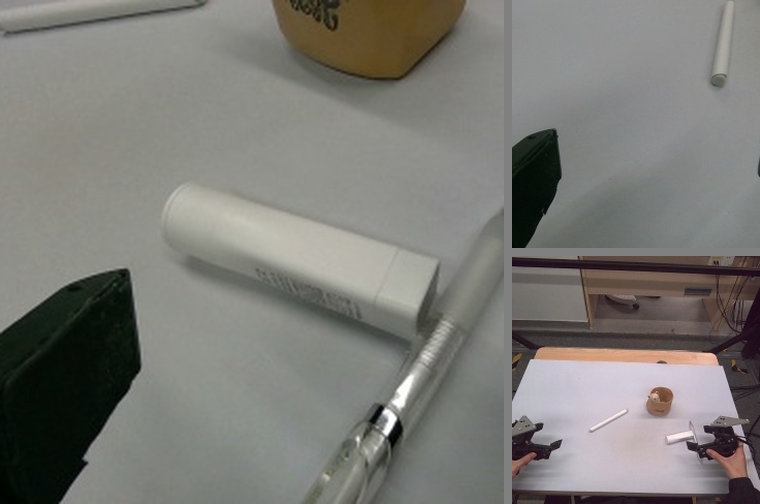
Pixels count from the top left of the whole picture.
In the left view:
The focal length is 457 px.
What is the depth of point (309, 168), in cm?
17.6
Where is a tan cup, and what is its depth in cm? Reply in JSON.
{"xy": [370, 32], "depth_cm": 17.2}
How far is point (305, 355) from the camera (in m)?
0.135
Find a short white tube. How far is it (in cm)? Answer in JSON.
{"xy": [295, 259], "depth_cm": 13.1}
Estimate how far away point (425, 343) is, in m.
0.122
